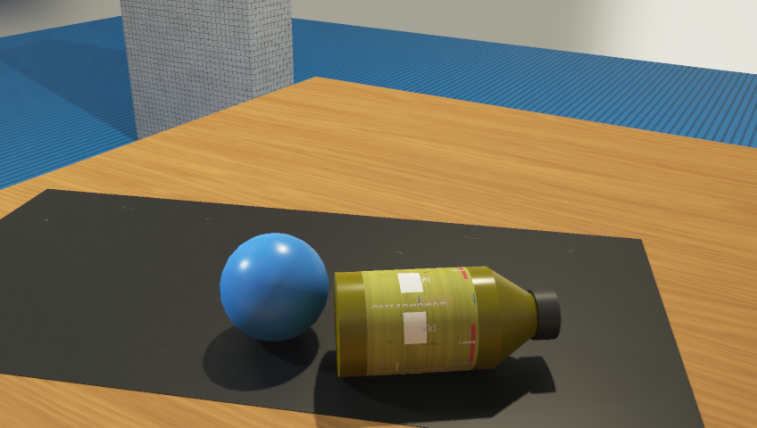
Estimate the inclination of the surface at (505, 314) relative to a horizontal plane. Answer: 62°
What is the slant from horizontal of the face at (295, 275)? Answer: 51°
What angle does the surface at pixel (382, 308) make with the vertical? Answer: 47°
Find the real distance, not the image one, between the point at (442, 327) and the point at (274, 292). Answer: 3.9 inches
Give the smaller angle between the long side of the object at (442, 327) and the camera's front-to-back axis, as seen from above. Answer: 83°
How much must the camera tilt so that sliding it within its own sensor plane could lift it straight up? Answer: 25°
